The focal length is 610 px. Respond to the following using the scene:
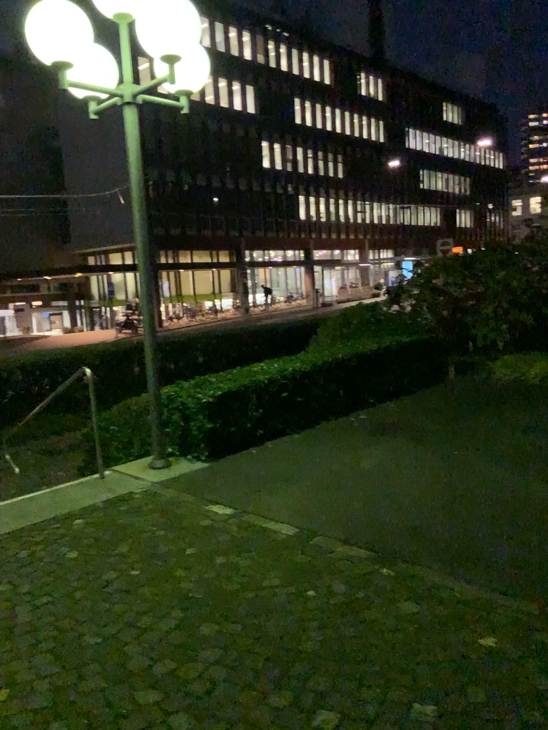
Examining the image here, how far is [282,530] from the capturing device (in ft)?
12.7

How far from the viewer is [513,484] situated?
4.45 meters

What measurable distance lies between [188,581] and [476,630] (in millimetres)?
1472

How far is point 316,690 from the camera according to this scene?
2291mm

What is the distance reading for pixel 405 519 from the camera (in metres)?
3.93

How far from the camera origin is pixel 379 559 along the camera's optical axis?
337 centimetres

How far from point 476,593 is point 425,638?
492mm

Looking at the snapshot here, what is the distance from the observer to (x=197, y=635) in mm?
2715

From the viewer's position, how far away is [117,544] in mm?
3809

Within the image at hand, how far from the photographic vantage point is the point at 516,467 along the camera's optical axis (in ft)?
15.9

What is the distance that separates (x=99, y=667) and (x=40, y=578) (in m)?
1.06

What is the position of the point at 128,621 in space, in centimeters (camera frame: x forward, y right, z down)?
(288, -68, 125)

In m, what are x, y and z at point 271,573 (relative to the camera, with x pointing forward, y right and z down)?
(3.29, -0.01, 1.17)

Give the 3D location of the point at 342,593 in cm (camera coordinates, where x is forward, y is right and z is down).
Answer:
(301, 35, 117)

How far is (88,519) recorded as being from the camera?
4.29 meters
